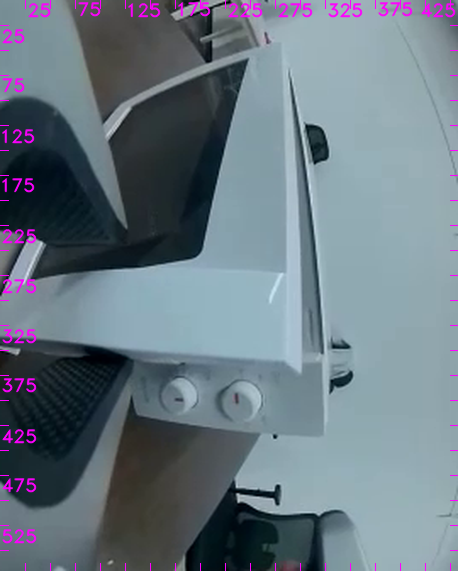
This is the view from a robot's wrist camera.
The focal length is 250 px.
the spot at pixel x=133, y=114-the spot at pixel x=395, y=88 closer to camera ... spot at pixel x=133, y=114
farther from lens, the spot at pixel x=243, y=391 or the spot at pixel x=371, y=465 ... spot at pixel x=371, y=465
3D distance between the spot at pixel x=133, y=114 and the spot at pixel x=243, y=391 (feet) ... 1.0
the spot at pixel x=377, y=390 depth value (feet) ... 5.6
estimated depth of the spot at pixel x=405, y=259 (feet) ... 5.5
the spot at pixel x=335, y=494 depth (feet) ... 5.8
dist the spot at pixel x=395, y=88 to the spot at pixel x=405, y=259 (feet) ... 5.2
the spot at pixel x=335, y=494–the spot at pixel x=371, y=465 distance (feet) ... 1.5
